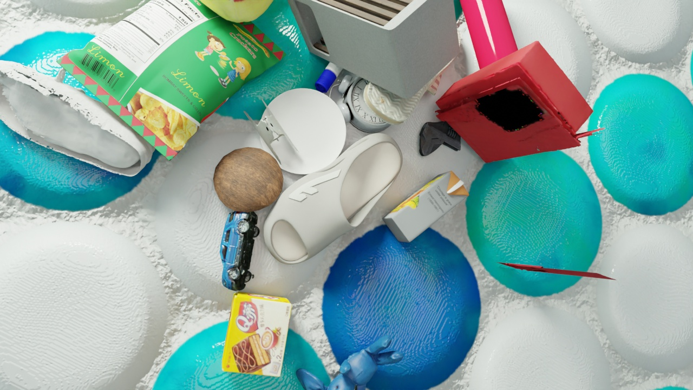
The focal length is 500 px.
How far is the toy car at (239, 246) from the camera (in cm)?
73.0
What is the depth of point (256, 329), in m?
0.686
